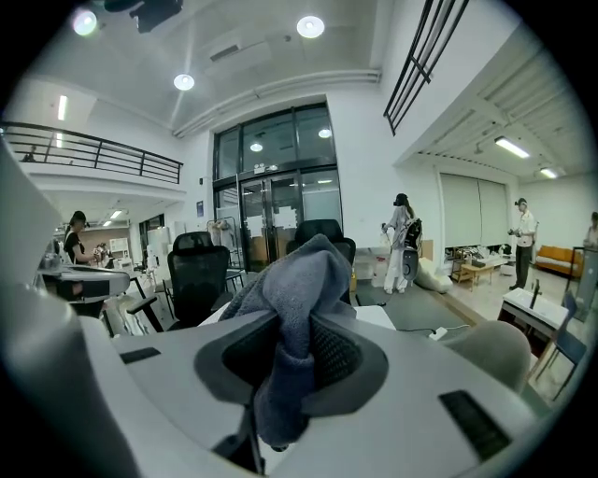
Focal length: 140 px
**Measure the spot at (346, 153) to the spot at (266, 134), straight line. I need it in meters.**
2.20 metres

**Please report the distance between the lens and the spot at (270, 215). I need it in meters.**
3.40 metres

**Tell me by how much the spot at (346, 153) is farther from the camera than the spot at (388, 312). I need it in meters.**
1.11 metres

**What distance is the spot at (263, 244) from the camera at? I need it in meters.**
3.53 metres

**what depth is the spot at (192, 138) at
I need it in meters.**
3.31 metres

